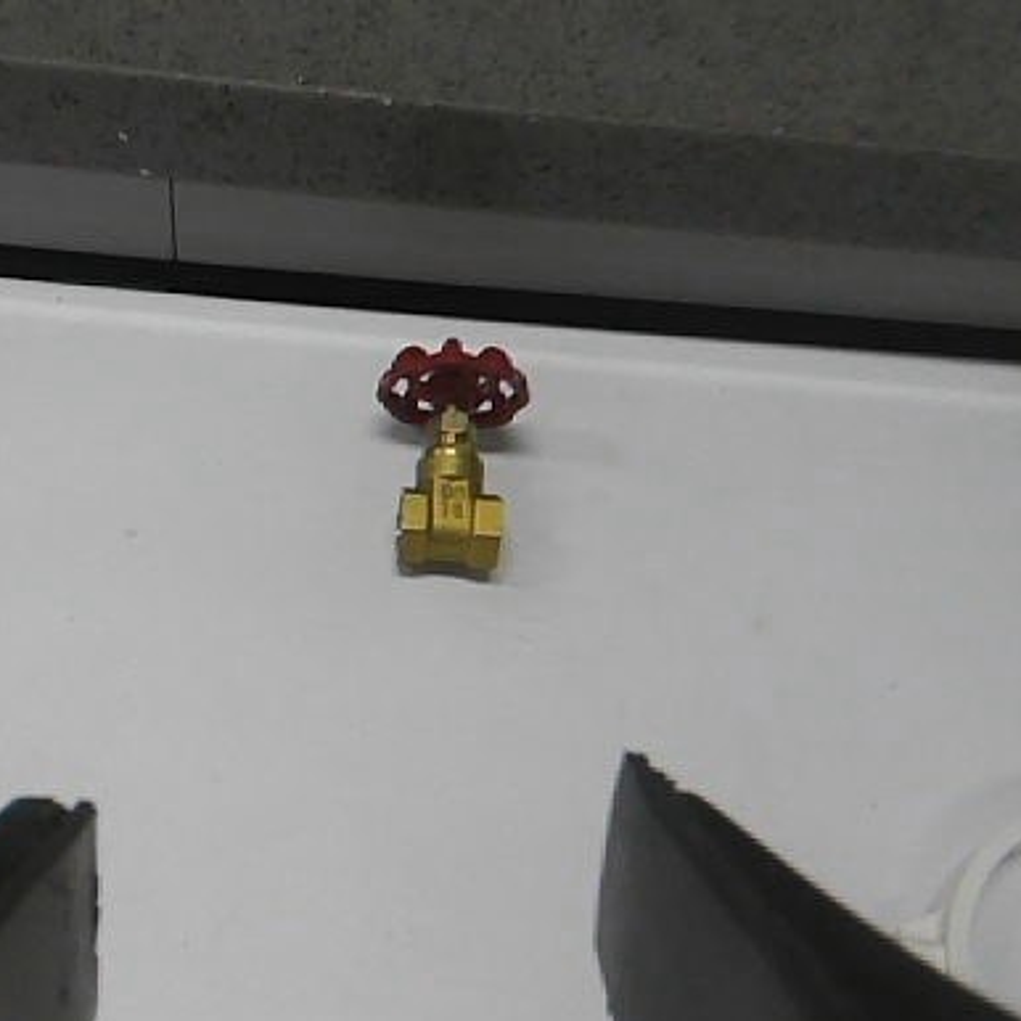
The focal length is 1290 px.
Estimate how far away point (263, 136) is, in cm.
44.4
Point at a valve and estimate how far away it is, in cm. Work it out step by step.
Position in the image: (450, 390)
Opposite edges: (439, 567), (457, 343)
Size in pixels = sqrt((457 - 439)**2 + (567 - 343)**2) = 225 px
Real size ~ 7.5 cm
Distance = focal length * real size / size in pixels = 1290 * 7.5 / 225 = 43.0 cm
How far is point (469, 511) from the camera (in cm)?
42.6
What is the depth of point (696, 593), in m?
0.442
